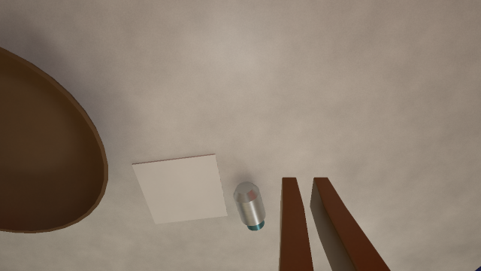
Would a 2in advance of the TCP along its approach vector fall short of the plug at pixel 249,205? (Y/N) Y
Should the jaws be shifted right to match up with the bowl at pixel 45,152? (Y/N) N
Say how the jaws should travel, in their own frame, to arrive at the spot at 83,210. In inches, please. Roughly is fine. Tell me briefly. Approximately 6in to the left, 3in down and 3in forward.
Quick sanity check: is the tile at pixel 182,188 closer than 11in to the end effector tips? (Y/N) Y
is the plug at pixel 249,205 on the gripper's right side
(Y/N) N
Along the tool's pointing axis, how far past the tip is the bowl at pixel 45,152 in inches? Roughly is fine. Tell me briefly. Roughly 4in ahead of the tips.
Say whether the arm needs to shift left or right to align with the spot at 35,195. Tell me briefly. Left.
Test item: indicate whether the spot at 356,181 is located left or right of the gripper. Tell me briefly. Hmm, right.
